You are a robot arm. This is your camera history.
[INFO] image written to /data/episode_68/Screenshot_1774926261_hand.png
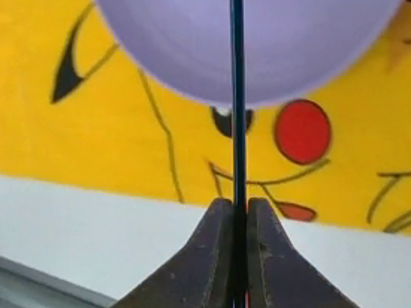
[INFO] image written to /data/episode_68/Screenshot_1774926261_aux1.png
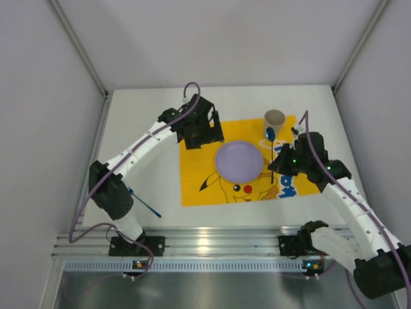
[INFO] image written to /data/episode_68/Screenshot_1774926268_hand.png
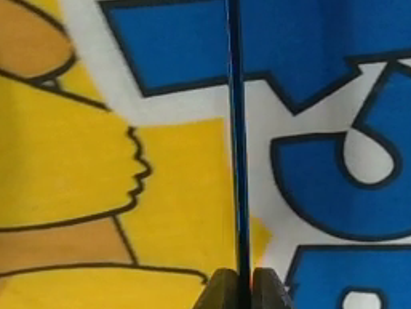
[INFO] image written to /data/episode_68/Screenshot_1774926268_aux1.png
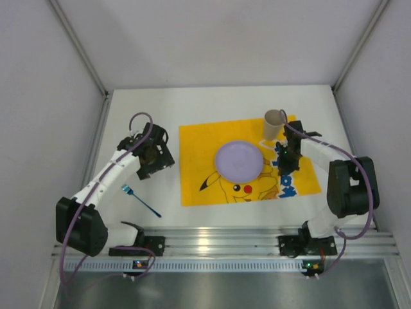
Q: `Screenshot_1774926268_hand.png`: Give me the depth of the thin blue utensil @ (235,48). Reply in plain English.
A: That's 12.6 centimeters.
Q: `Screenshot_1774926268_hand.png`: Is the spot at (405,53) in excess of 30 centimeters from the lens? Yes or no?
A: no
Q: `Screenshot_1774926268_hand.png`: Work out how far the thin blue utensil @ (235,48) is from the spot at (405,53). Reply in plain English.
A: roughly 3.3 centimeters
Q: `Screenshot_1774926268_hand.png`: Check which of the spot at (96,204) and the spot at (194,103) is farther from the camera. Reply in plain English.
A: The spot at (96,204) is deeper.
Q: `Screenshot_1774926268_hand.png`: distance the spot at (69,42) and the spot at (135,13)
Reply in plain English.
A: roughly 1.6 centimeters
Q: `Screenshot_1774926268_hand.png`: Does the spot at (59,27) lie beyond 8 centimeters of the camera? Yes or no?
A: yes
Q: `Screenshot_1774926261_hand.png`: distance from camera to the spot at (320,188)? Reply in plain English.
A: It's about 30.7 centimeters away.
